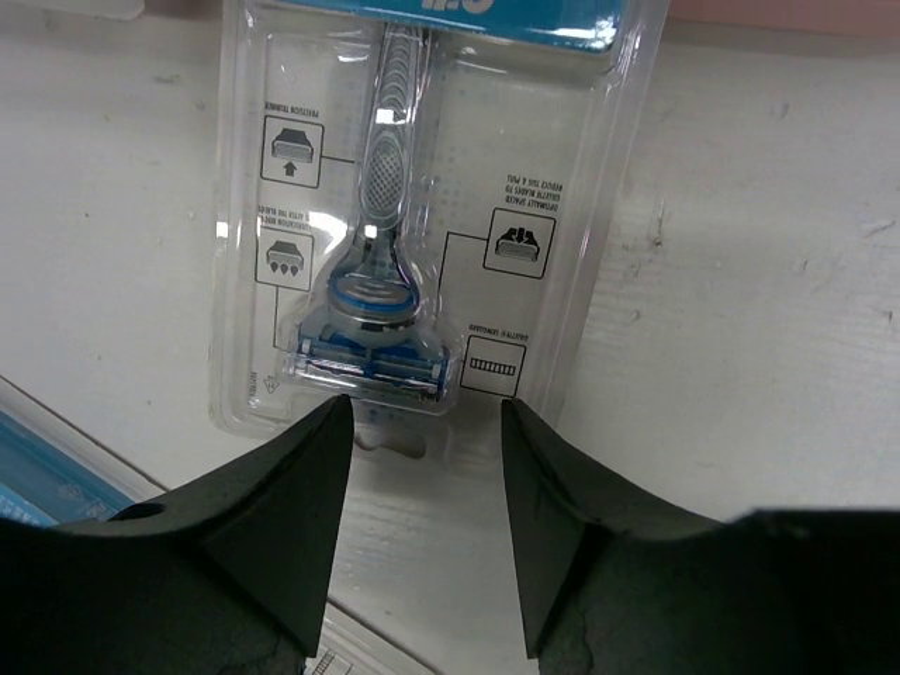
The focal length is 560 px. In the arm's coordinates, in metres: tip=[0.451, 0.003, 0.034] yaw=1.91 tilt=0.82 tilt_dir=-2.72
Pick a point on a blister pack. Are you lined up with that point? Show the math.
Blister pack: at (464, 189)
Where the gripper would land if lowered straight down: (428, 407)
Offset right in the image: about 0.009 m
Offset up in the image: about 0.061 m
Image right, in the arm's axes = (cos(yaw), sin(yaw)) = (cos(1.91), sin(1.91)) = (-0.333, 0.943)
Image up, in the arm's axes = (-sin(yaw), cos(yaw)) = (-0.943, -0.333)
Move = offset right * image right + offset up * image up = 0.009 * (-0.333, 0.943) + 0.061 * (-0.943, -0.333) = (-0.061, -0.012) m
Target = tip + move = (0.451, 0.003) + (-0.061, -0.012) = (0.390, -0.009) m
Length of the move = sqrt((-0.061)^2 + (-0.012)^2) = 0.062 m
Lined up (within 0.02 m)? 0.062 >= 0.02, so no
